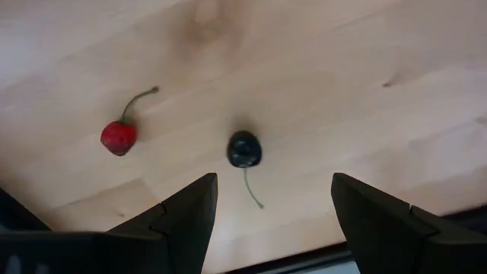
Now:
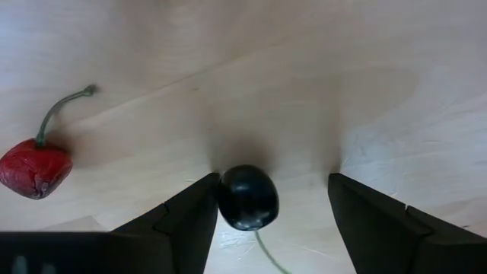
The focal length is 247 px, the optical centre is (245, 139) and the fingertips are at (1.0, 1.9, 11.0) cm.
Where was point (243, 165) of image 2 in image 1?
[241, 132]
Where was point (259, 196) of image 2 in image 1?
[249, 146]
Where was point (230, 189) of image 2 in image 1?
[234, 144]
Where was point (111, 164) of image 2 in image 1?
[161, 136]
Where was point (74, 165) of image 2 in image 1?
[139, 137]
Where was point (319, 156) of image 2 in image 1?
[282, 125]
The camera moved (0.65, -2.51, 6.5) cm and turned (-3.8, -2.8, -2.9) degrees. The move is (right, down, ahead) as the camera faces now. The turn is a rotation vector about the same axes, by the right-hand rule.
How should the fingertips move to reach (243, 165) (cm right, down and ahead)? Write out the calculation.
Match in image 1: (241, 132)
Lens distortion: small
Corrected for the turn = (241, 132) rotated by (3.8, 2.8, 2.9) degrees = (254, 116)
Parallax in y = 116 − 165 = -49 px
Pixels from centre = 116 − 139 = -23 px
Depth = (focal length × move down − pixels from centre × move ahead) ÷ parallax = (247 × (-2.51) − (-23) × 6.5) ÷ (-49) = (-619.97 − (-149.5)) ÷ (-49) = -470.47 ÷ (-49) = 9.6 cm
Right of the camera = (x − centre x) × depth ÷ focal length = (243 − 245) × 9.6 ÷ 247 = -0.1 cm
Down from the camera = (y − centre y) × depth ÷ focal length = (165 − 139) × 9.6 ÷ 247 = 1.0 cm
From the fingertips = (right, down, depth) − fingertips = (-0.1, 1.0, 9.6) − (1.0, 1.9, 11.0) = (-1.1, -0.9, -1.4) cm
Between the fingers? maybe
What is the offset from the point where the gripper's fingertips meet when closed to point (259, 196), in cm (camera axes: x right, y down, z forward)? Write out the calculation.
Match in image 1: (249, 146)
Lens distortion: small
Corrected for the turn = (249, 146) rotated by (3.8, 2.8, 2.9) degrees = (261, 130)
Parallax in y = 130 − 196 = -66 px
Pixels from centre = 130 − 139 = -9 px
Depth = (focal length × move down − pixels from centre × move ahead) ÷ parallax = (247 × (-2.51) − (-9) × 6.5) ÷ (-66) = (-619.97 − (-58.5)) ÷ (-66) = -561.47 ÷ (-66) = 8.5 cm
Right of the camera = (x − centre x) × depth ÷ focal length = (259 − 245) × 8.5 ÷ 247 = 0.5 cm
Down from the camera = (y − centre y) × depth ÷ focal length = (196 − 139) × 8.5 ÷ 247 = 2.0 cm
From the fingertips = (right, down, depth) − fingertips = (0.5, 2.0, 8.5) − (1.0, 1.9, 11.0) = (-0.5, 0.1, -2.5) cm
Between the fingers? yes
